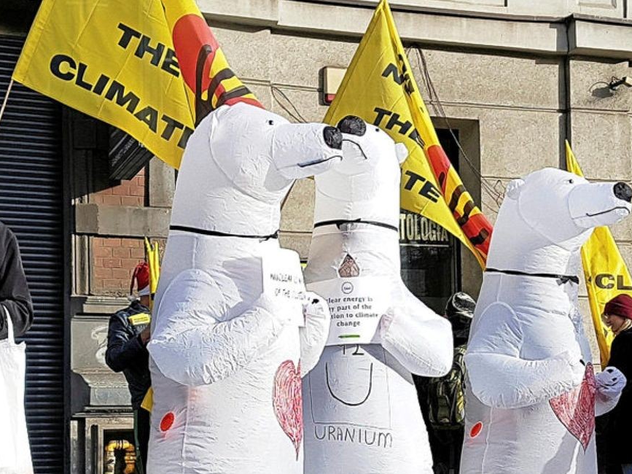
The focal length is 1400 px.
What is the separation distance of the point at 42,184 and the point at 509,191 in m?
4.83

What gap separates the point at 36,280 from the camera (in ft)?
33.9

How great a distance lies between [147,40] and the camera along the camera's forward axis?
23.4ft

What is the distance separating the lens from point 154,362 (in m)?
5.32

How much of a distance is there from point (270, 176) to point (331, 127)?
0.32 m

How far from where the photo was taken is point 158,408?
5.42m

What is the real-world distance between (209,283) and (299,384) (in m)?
0.56

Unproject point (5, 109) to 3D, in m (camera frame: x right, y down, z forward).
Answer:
(-2.31, -0.95, 10.45)

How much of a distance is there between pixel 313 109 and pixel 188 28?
4.39m

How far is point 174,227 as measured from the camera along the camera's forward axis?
18.2 feet

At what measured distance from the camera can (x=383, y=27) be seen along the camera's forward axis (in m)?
7.91

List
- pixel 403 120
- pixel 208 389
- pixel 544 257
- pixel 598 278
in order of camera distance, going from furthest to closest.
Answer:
pixel 598 278 > pixel 403 120 > pixel 544 257 > pixel 208 389

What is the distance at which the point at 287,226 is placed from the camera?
1094 centimetres

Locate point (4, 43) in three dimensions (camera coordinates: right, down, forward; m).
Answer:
(-2.32, -1.44, 10.43)

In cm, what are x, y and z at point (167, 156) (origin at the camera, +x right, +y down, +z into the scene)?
(-76, -41, 719)

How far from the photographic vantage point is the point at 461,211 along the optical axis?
26.2 feet

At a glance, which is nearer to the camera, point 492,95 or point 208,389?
point 208,389

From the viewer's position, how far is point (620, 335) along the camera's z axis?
25.8ft

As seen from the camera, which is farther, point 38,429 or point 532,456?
point 38,429

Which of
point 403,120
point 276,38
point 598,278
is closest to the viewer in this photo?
point 403,120

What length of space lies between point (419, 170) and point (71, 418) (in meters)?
3.81

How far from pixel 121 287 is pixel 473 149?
3.29 meters
